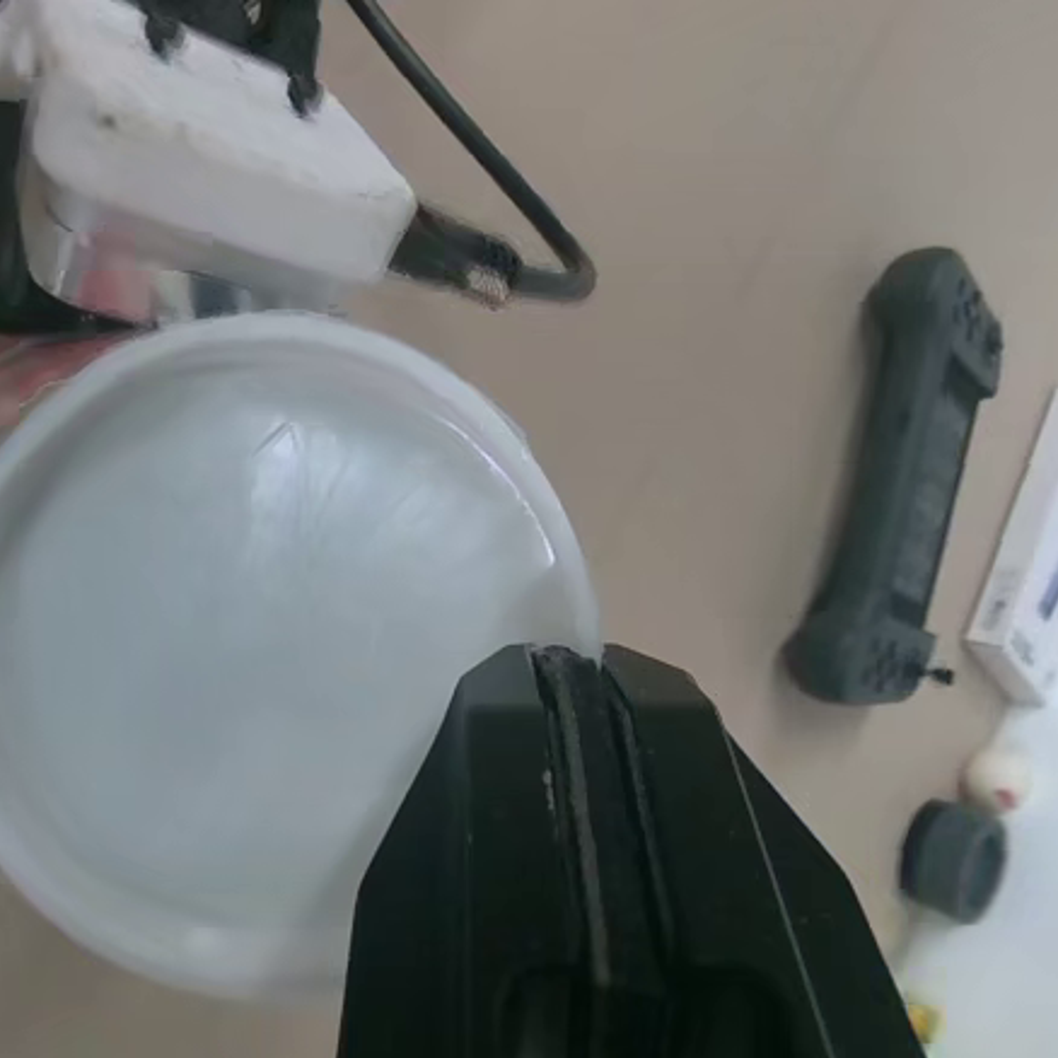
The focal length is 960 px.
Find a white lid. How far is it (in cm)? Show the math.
Pixel: (223, 580)
Edge pixels: (27, 894), (440, 368)
Size in the image = sqrt((440 - 27)**2 + (894 - 368)**2) = 669 px
Physical size ~ 6.4 cm
Depth = focal length * physical size / size in the image = 960 * 6.4 / 669 = 9.2 cm
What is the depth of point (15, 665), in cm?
8.8
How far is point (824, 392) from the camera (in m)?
0.422
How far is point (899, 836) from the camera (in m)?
0.540
